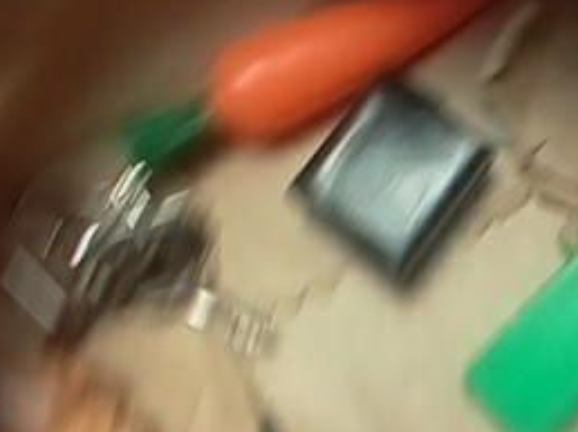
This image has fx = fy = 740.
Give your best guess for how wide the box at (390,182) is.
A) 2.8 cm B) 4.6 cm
B)
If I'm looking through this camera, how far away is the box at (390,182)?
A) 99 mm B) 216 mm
B)
